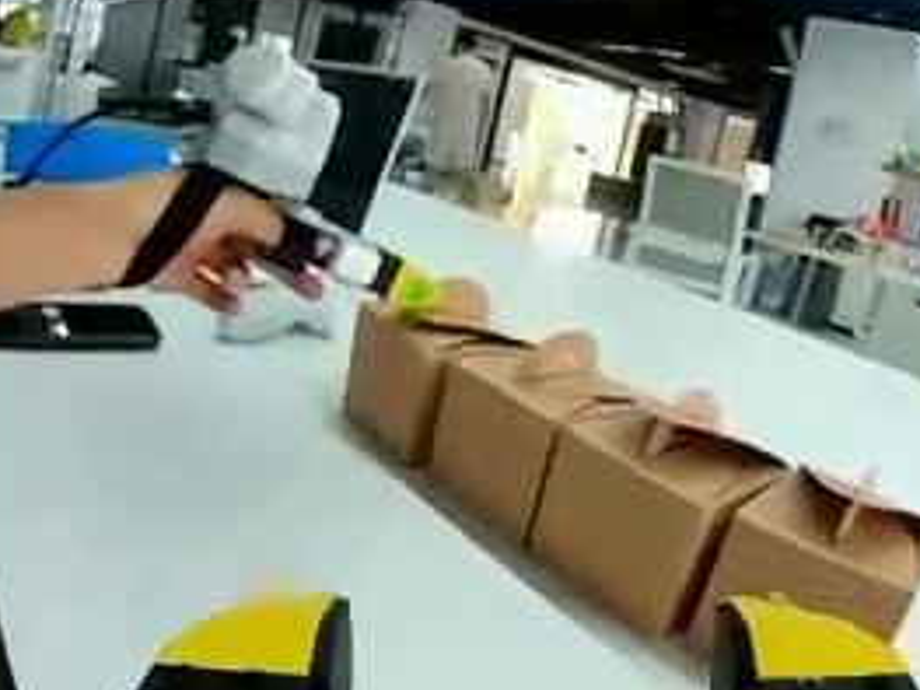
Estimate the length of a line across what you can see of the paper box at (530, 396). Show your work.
Actual span ≈ 12.5 cm
Edges: (456, 496), (577, 333)
Span in the image = √((577 − 456)² + (496 − 333)²) = 203 px
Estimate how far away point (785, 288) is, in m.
4.488
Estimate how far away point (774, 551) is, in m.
0.302
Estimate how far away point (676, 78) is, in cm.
526.0
